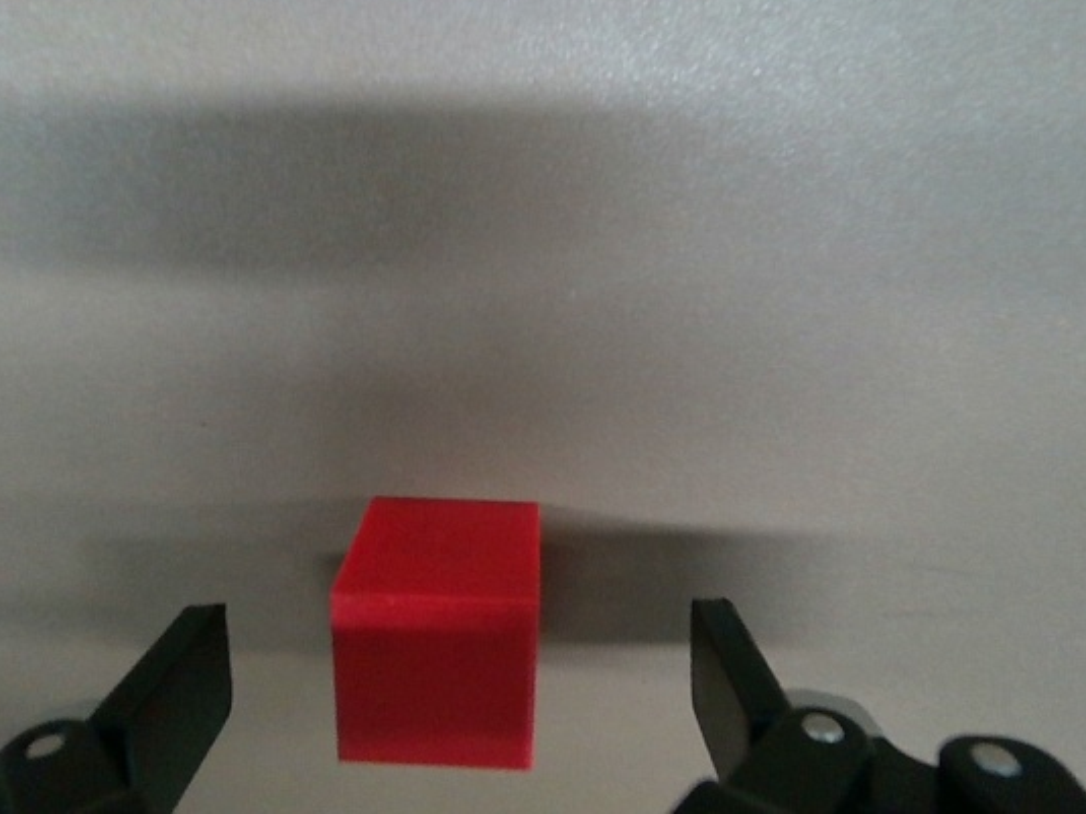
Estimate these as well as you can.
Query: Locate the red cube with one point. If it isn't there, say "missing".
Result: 435,656
